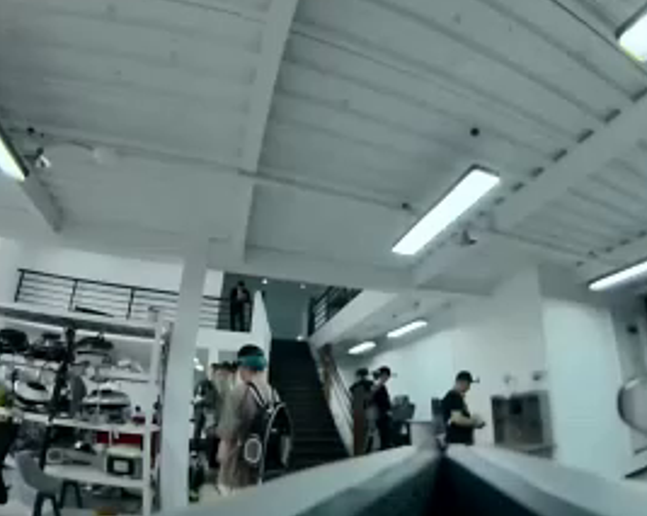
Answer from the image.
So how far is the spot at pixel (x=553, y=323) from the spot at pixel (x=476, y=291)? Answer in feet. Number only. 3.5
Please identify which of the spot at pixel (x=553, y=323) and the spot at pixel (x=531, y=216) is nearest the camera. spot at pixel (x=531, y=216)
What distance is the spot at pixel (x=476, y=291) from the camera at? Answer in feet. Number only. 14.1
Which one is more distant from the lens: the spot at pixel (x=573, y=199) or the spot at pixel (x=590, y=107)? spot at pixel (x=573, y=199)
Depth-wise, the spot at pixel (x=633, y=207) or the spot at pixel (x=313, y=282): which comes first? spot at pixel (x=633, y=207)
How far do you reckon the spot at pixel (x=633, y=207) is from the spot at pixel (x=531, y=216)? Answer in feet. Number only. 3.3
